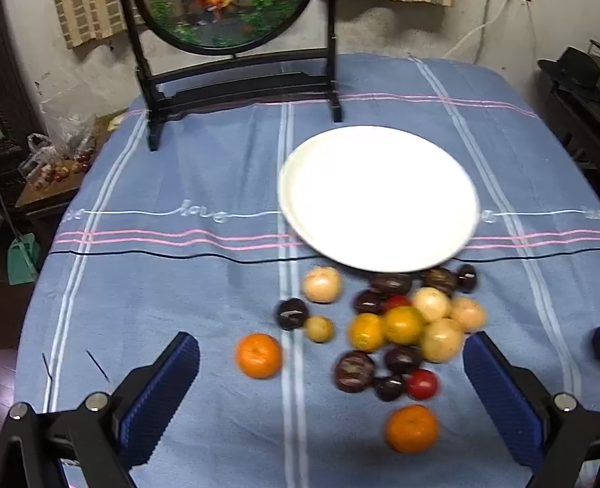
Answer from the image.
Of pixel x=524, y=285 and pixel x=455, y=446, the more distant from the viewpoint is pixel x=524, y=285.
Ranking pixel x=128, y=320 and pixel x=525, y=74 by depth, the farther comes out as pixel x=525, y=74.
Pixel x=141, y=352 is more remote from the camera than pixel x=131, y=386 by 240 millimeters.
